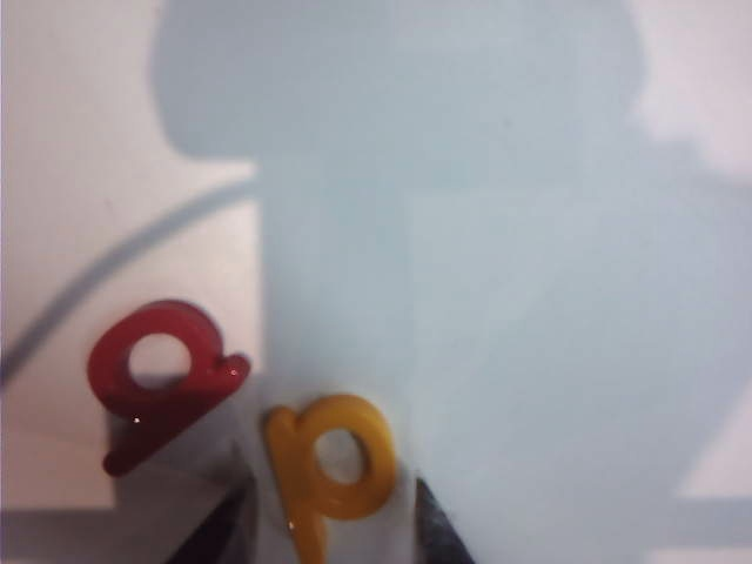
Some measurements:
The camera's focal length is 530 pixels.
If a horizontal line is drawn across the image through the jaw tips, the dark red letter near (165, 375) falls above it.
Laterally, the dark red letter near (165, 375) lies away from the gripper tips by 1.2 inches to the left.
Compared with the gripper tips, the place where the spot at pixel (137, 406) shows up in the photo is higher.
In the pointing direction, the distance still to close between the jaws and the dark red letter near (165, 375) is 0.5 inches.
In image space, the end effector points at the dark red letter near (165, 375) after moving up.
